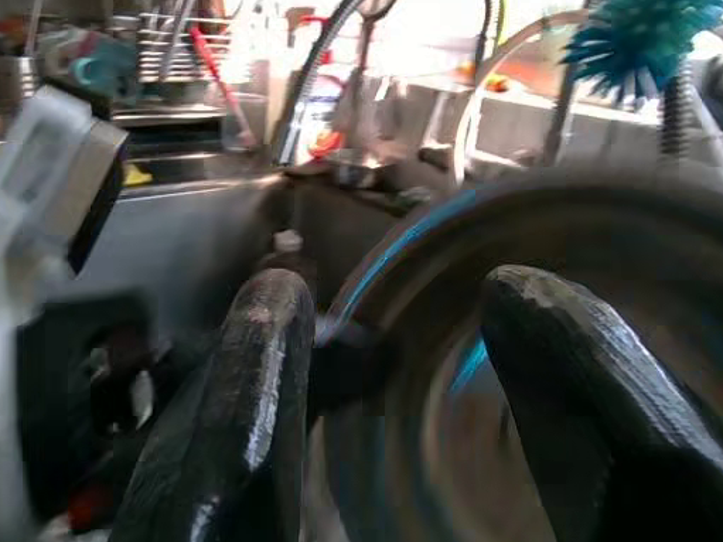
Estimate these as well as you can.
**Question:** what depth is pixel (716, 94) at
Measure in centimeters.
**Answer:** 45.3 centimeters

**Question:** Quick one: pixel (665, 92) nearer the lens than pixel (406, 245)? Write 1 for yes and 0 for no.
**Answer:** 0

**Question:** What depth does the camera see pixel (253, 7) at, in centimeters?
**Answer:** 79.4 centimeters

**Question:** What's the depth of pixel (2, 217) in this frame, in centimeters?
**Answer:** 13.2 centimeters

**Question:** Pixel (61, 412) or pixel (541, 31): which one is nearer the camera?
**Answer:** pixel (61, 412)

**Question:** How far are pixel (665, 92) and pixel (253, 7) from each other, in centimeters?
**Answer:** 64.8 centimeters

